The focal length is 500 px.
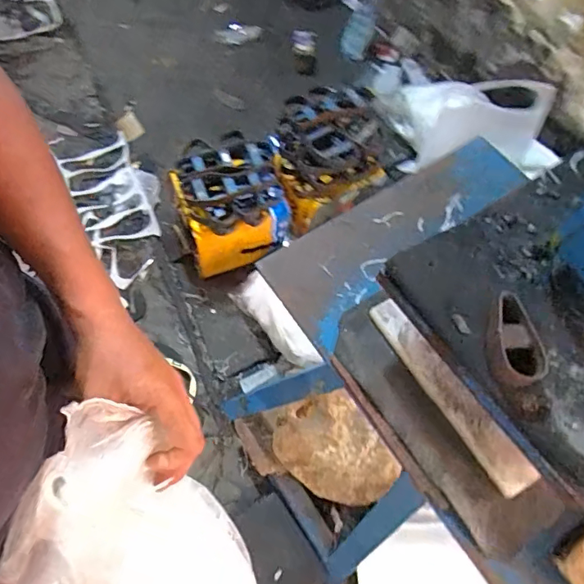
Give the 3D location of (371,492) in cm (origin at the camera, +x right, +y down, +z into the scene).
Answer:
(15.8, 41.3, 109.2)

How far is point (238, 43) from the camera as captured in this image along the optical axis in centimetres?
175.6

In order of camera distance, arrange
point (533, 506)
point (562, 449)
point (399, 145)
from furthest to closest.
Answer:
1. point (399, 145)
2. point (533, 506)
3. point (562, 449)

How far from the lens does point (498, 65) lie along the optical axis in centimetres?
162.0

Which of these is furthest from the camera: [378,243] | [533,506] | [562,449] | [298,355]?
[298,355]

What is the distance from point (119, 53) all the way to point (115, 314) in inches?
66.37

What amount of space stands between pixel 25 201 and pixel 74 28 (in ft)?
5.742

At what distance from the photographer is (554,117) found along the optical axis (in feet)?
5.024

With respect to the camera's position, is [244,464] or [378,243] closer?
[378,243]

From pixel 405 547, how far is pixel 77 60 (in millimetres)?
1778

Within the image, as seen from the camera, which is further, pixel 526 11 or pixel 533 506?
pixel 526 11

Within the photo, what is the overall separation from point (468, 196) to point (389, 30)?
1.331 m

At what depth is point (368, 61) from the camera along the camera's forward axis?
5.987 ft

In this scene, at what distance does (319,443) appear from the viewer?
3.529 ft

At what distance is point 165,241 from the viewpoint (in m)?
1.412

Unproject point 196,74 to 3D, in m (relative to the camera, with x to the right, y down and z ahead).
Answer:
(-0.348, -0.791, 1.741)

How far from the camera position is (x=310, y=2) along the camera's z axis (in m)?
1.926

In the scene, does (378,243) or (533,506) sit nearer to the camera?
(533,506)

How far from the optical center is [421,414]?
56.7 centimetres

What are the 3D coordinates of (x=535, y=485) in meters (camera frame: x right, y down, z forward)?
(0.237, 0.190, 0.546)

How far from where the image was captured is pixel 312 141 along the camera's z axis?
1.254 m

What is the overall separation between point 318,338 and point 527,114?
103.0 centimetres

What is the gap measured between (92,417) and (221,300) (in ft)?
3.445
